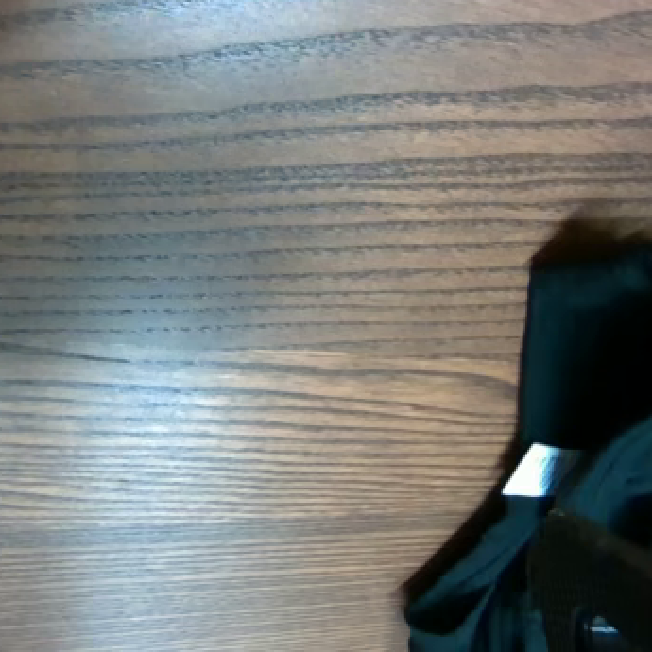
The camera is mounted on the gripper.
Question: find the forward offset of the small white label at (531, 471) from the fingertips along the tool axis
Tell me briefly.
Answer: Roughly 115 mm ahead of the tips.

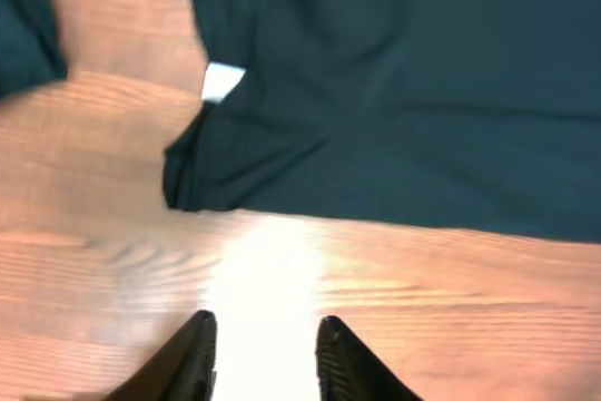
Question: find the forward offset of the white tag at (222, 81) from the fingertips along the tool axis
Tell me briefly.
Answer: Roughly 280 mm ahead of the tips.

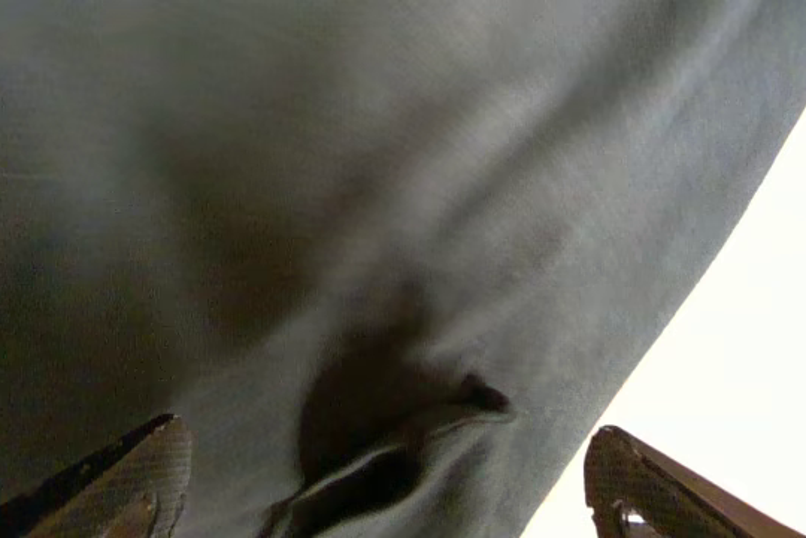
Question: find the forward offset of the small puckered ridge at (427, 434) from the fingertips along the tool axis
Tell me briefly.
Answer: Roughly 48 mm ahead of the tips.

